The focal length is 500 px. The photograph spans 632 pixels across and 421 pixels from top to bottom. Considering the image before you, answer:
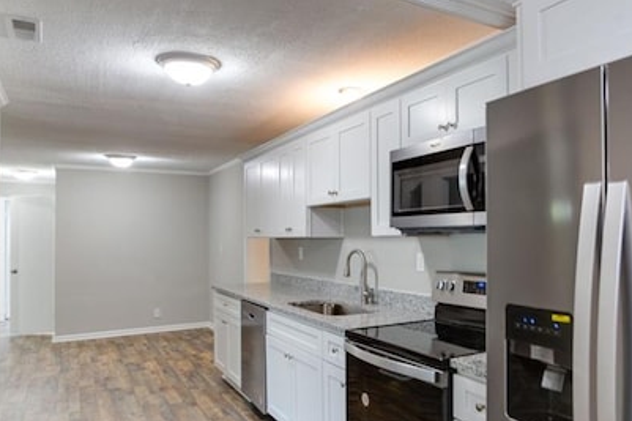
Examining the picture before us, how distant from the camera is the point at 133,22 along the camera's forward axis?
2.49 meters

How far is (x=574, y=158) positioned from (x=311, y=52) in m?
1.87

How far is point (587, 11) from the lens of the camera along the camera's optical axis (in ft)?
4.87

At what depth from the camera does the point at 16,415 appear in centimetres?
425

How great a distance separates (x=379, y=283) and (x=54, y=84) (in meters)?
2.53

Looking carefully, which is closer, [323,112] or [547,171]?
[547,171]

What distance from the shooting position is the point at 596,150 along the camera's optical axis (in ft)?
3.84

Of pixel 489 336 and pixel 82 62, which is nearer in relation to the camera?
pixel 489 336

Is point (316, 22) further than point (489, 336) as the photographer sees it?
Yes

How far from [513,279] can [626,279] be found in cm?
37

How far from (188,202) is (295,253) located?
11.1 feet

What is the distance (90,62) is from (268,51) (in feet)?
3.38

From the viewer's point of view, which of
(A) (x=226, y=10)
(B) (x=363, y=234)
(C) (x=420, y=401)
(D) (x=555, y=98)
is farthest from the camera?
(B) (x=363, y=234)

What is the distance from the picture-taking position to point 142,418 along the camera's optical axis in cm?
406

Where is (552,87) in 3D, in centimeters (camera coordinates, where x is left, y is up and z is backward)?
(-64, 33, -131)

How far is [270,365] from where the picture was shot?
12.1 ft

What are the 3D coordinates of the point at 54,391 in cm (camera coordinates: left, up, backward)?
(238, -168, -489)

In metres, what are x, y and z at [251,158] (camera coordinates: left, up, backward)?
(0.66, 0.54, -5.50)

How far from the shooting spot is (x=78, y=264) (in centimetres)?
742

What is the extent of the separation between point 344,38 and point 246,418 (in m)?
2.93

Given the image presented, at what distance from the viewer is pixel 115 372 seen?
551 cm

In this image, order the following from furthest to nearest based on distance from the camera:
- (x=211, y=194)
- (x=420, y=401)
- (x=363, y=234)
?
(x=211, y=194) → (x=363, y=234) → (x=420, y=401)

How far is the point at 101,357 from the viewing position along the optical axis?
6258 mm
